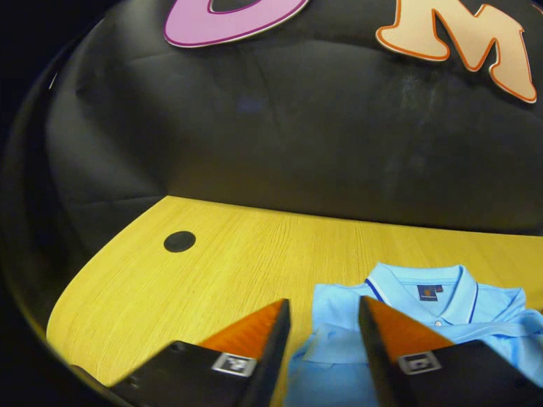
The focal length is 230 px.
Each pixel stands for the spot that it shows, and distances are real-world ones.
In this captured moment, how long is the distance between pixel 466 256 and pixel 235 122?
1.521 ft

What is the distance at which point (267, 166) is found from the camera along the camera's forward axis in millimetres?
358

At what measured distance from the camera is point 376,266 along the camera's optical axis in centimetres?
25.9

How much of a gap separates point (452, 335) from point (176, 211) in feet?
1.567

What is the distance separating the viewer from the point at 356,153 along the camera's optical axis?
1.012ft

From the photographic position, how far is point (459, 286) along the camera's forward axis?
0.644 ft

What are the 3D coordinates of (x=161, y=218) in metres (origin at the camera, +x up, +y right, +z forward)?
(-0.028, -0.208, 0.381)

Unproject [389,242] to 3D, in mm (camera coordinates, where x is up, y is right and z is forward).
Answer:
(-73, 189, 318)

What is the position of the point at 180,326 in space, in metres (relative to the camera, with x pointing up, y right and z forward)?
(-0.147, -0.111, 0.197)

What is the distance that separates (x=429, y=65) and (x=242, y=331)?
397 millimetres

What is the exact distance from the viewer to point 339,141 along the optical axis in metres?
0.306

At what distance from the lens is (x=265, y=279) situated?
0.265 metres

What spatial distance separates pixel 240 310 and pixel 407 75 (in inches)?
15.99

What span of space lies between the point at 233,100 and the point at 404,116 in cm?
25.8

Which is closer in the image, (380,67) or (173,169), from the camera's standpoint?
(380,67)

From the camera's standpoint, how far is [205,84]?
30.1 centimetres

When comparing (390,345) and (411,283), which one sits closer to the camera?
(390,345)

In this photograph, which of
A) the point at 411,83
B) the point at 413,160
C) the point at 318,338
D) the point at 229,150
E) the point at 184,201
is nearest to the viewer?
the point at 318,338

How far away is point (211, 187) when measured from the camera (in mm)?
407

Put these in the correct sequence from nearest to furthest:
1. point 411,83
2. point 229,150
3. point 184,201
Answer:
point 411,83
point 229,150
point 184,201

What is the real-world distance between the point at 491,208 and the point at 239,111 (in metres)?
0.502

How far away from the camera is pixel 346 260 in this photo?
0.294 metres

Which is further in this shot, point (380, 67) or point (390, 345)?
point (380, 67)
